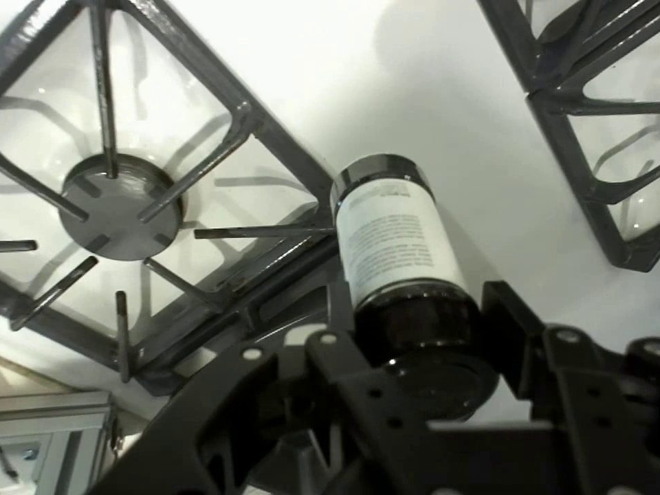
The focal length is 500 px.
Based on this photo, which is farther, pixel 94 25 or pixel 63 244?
pixel 63 244

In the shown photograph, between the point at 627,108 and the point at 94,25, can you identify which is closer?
the point at 94,25

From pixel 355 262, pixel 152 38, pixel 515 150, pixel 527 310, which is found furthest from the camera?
pixel 515 150

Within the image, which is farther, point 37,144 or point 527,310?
point 37,144

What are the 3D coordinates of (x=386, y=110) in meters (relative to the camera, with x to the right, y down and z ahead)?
(0.039, -0.097, 0.356)

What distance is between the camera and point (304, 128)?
35.4 cm

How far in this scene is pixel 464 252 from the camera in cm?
44.1

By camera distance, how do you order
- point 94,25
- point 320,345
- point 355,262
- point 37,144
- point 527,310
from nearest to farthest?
point 320,345 < point 527,310 < point 355,262 < point 94,25 < point 37,144

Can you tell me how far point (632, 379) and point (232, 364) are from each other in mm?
92

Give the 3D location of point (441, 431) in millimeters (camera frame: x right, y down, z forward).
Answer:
(20, 33, 90)

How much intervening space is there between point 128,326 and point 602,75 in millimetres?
425

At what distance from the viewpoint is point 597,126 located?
40.0cm

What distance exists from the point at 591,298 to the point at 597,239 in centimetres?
8.2

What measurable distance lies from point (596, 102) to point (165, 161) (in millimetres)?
302

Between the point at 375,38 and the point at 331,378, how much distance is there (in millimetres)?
272

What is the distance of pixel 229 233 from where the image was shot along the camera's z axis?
39.2cm

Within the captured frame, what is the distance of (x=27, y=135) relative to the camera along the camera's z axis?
1.122ft

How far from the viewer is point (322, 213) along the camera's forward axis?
0.399m

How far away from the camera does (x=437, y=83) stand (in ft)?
1.146

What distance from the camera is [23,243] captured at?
13.25 inches

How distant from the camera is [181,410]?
3.81 inches

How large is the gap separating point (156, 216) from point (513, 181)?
277 millimetres

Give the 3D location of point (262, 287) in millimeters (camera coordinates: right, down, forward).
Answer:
(-57, 34, 421)
